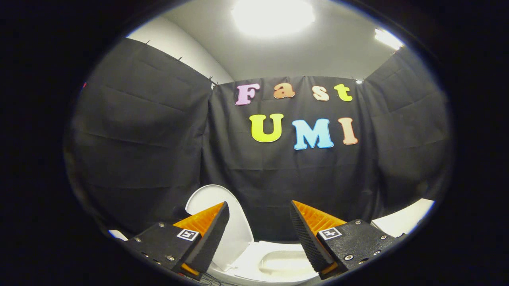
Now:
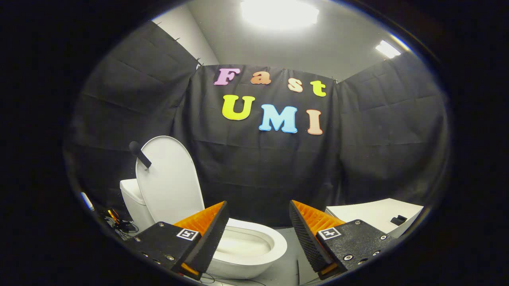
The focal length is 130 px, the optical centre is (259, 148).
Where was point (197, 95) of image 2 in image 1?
[220, 118]
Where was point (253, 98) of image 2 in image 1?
[281, 115]
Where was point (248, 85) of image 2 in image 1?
[272, 101]
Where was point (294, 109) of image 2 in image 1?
[326, 121]
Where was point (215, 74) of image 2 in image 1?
[233, 92]
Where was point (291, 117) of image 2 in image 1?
[325, 131]
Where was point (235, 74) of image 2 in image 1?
[256, 91]
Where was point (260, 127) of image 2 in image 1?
[295, 146]
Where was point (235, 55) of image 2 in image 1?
[247, 69]
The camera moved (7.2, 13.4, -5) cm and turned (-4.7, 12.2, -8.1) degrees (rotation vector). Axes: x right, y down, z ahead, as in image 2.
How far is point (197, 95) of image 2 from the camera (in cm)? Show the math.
Match in image 1: (220, 118)
Lens distortion: too large to triangulate
Depth by eye ≈ 114.4 cm
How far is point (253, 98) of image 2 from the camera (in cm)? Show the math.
Match in image 1: (281, 115)
Lens distortion: too large to triangulate
Depth by eye ≈ 118.7 cm
